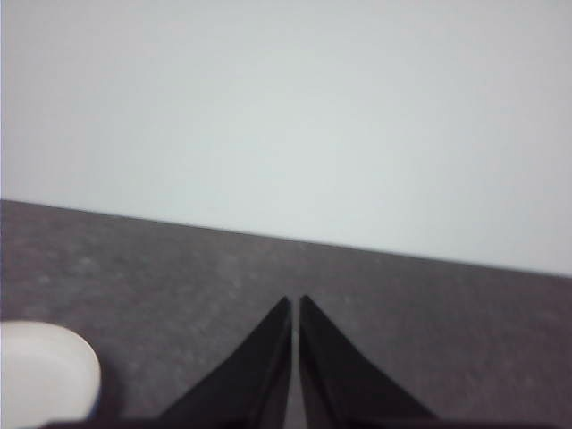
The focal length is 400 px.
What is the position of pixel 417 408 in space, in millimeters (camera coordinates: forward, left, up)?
(68, -21, -33)

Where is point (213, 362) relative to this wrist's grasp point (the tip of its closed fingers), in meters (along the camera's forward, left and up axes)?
(0.329, 0.090, -0.137)

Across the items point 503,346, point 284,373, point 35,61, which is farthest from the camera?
point 35,61

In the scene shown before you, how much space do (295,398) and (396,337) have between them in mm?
171

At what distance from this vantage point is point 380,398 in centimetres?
7.1

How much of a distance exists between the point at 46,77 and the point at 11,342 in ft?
1.730

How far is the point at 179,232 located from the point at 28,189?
348 millimetres

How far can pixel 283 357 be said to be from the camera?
99 mm

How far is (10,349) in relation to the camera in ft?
1.378

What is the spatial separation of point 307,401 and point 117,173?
2.570 feet

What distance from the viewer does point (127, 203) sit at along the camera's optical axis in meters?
0.817

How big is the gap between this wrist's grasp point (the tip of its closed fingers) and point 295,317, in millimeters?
434

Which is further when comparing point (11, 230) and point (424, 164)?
point (11, 230)

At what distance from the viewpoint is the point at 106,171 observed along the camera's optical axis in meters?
0.797

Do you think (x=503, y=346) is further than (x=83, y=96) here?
No

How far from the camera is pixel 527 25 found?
581 millimetres

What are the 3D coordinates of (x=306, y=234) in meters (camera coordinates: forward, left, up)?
(0.771, -0.025, -0.041)

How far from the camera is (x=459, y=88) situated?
62.8 cm

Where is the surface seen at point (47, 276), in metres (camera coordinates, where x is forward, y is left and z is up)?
(0.604, 0.366, -0.094)

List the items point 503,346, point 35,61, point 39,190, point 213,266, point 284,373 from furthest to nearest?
1. point 39,190
2. point 35,61
3. point 213,266
4. point 503,346
5. point 284,373

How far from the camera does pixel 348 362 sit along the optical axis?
0.083m

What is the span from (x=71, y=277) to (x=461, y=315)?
573 mm

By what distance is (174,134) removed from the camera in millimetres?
742

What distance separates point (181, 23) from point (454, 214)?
0.561 meters

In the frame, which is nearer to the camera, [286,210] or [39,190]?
[286,210]

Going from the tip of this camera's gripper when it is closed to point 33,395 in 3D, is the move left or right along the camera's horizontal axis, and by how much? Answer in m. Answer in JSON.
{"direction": "left", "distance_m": 0.246}

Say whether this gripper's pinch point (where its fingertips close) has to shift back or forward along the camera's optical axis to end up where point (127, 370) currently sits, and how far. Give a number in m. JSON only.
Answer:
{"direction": "forward", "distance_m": 0.309}
